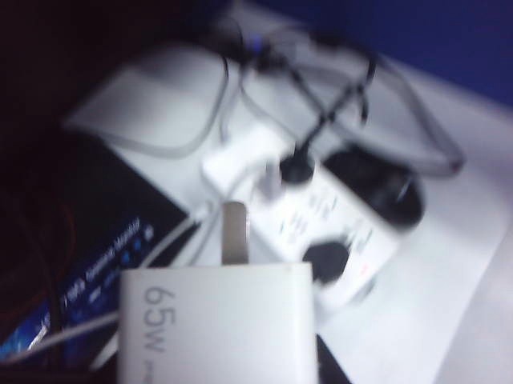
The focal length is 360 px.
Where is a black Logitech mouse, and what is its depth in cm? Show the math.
Pixel: (385, 184)
Edges: (347, 149), (422, 216)
Size in pixels = sqrt((422 - 347)^2 + (216 - 149)^2) = 101 px
Real size ≈ 9.4 cm
Depth = focal length * real size / size in pixels = 360 * 9.4 / 101 = 33.5 cm
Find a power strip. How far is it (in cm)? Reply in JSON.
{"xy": [319, 211], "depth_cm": 32.7}
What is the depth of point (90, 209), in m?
0.342
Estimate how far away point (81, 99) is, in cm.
40.7
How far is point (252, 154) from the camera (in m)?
0.375
